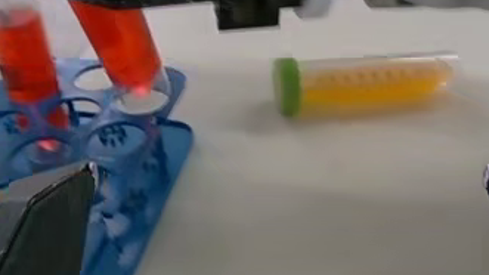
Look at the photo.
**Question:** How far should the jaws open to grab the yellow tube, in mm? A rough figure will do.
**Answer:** Roughly 38 millimetres.

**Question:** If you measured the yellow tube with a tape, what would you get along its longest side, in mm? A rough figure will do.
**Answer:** Roughly 113 millimetres.

